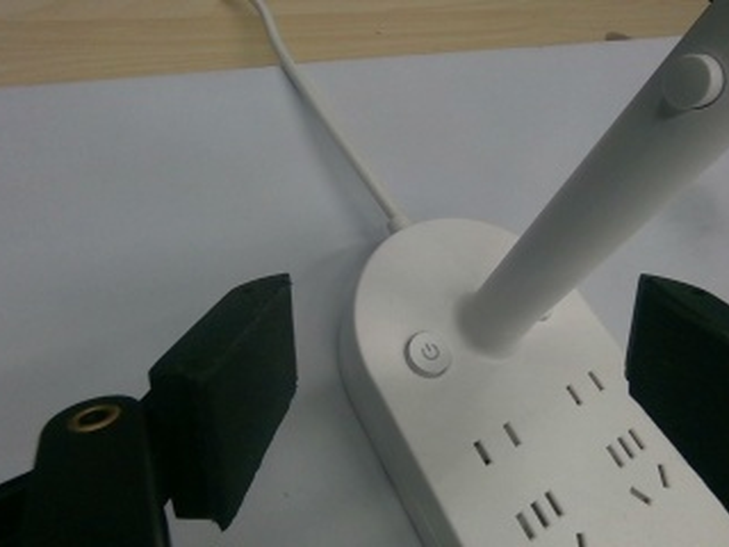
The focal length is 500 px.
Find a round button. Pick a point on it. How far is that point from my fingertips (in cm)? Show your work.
Where the fingertips would meet: at (459, 306), depth ≈ 11.4 cm
Round button: at (429, 354), depth ≈ 16.6 cm
Ahead = object depth - fingertip depth = 16.6 - 11.4 = 5.2 cm
Right of the fingertips ≈ -0.5 cm
Down from the fingertips ≈ 1.9 cm
Distance = √(ahead² + right² + down²) = √(5.2² + (-0.5)² + 1.9²) = 5.6 cm
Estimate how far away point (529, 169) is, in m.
0.288
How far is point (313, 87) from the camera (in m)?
0.257
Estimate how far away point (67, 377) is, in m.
0.160
